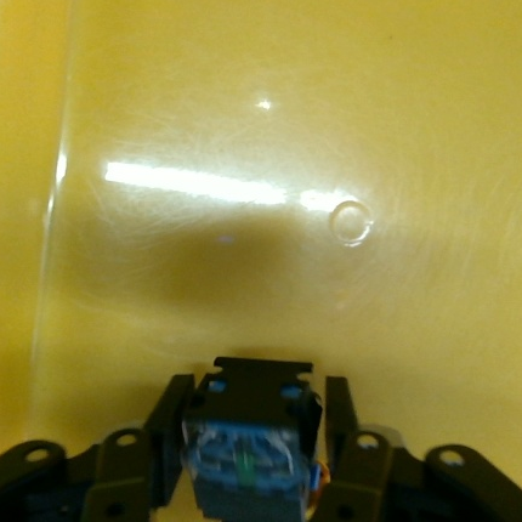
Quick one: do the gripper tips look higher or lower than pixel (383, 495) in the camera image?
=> higher
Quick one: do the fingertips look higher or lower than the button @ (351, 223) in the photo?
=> lower
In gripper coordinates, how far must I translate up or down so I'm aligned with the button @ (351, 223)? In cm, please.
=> up: 6.1 cm
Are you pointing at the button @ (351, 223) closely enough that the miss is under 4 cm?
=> no
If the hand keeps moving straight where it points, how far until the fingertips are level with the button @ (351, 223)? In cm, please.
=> 2.1 cm
